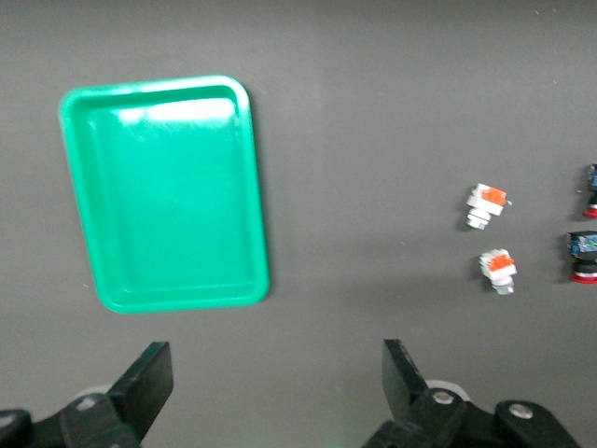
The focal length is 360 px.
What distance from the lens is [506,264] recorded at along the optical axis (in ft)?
1.745

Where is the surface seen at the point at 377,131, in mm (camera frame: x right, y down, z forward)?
(110, -140, 524)

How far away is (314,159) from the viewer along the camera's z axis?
0.534 m

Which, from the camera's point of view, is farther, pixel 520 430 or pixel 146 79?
pixel 146 79

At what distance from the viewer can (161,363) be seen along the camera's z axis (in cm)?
14.2

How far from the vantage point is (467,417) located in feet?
0.330

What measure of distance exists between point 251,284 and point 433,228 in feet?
0.967

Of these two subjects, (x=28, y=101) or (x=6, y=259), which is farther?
(x=6, y=259)

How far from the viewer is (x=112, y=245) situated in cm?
56.0

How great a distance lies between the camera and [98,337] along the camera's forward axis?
60.2 cm

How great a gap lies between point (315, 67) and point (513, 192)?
346 millimetres

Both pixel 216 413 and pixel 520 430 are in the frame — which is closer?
pixel 520 430

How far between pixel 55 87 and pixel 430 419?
63.1cm

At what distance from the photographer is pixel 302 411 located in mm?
624

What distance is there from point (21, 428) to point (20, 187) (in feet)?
1.932

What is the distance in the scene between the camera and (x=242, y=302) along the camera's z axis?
0.552 meters

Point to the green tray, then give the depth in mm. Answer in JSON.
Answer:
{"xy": [168, 196], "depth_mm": 548}

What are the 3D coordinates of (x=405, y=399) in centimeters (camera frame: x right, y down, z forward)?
(3.4, 5.6, 11.7)
